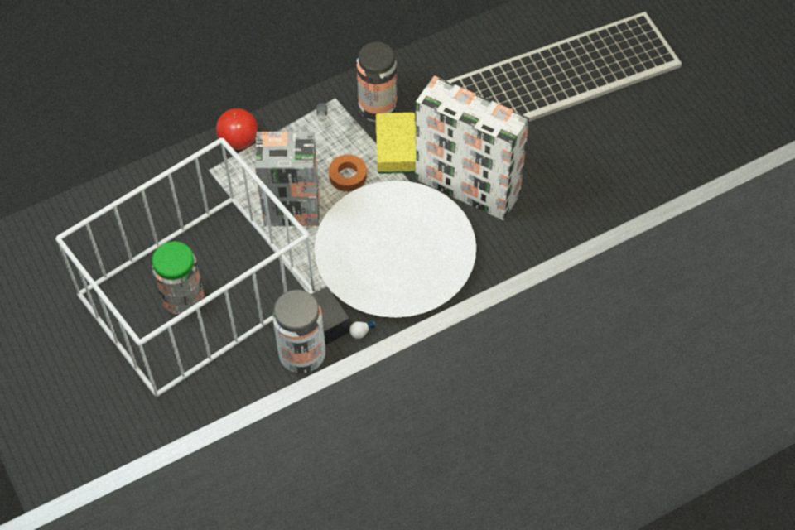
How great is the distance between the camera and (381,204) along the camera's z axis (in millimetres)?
2309

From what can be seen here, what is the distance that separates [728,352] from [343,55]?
145.1cm

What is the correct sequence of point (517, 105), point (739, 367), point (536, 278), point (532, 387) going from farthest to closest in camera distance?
1. point (517, 105)
2. point (739, 367)
3. point (532, 387)
4. point (536, 278)

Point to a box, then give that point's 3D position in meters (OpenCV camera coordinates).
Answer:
(469, 146), at (0.112, -0.183, 2.190)

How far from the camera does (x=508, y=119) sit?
7.052ft

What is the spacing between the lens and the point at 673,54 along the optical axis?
2.469 meters

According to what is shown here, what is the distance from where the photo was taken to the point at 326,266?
223.8 centimetres

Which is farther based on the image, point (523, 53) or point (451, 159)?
point (523, 53)

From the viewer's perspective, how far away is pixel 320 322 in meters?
2.074

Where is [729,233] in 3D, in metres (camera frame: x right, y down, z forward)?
(0.411, -0.040, 1.750)

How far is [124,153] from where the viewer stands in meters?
3.123

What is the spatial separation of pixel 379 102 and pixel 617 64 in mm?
429

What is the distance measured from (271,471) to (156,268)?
59.5 centimetres

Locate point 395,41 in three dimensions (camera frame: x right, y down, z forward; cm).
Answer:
(-0.5, -52.0, 328.9)

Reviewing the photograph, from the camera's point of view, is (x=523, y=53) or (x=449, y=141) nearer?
(x=449, y=141)

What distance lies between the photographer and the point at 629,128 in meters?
2.401

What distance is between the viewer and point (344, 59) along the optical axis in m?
3.262

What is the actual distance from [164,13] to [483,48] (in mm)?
1117
